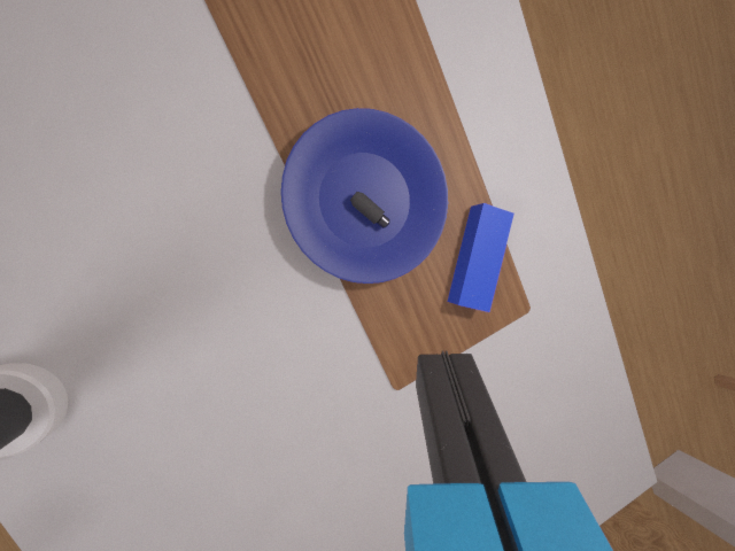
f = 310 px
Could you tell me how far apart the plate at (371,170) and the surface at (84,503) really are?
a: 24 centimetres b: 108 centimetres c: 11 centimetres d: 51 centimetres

d

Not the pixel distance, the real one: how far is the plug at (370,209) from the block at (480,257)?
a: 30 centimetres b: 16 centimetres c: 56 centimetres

b

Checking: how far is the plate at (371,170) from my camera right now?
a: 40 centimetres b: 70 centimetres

a

